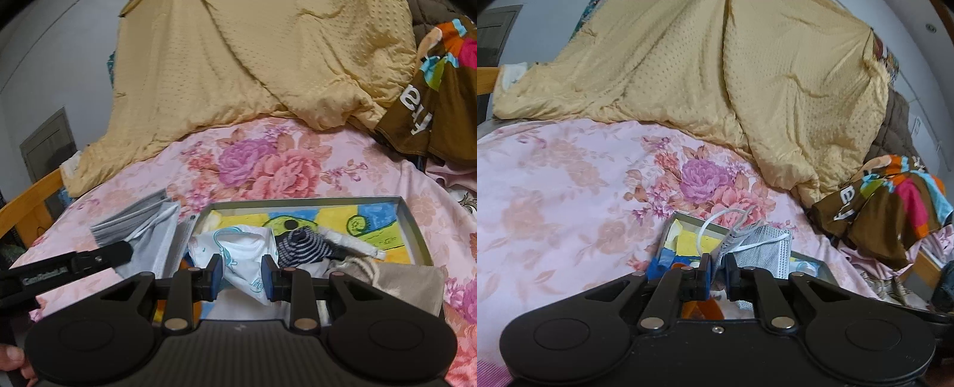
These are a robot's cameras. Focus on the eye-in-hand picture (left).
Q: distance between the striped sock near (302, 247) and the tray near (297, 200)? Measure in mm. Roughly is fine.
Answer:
154 millimetres
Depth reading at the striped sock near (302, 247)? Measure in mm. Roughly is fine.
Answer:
228 millimetres
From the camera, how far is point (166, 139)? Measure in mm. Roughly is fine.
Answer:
575 millimetres
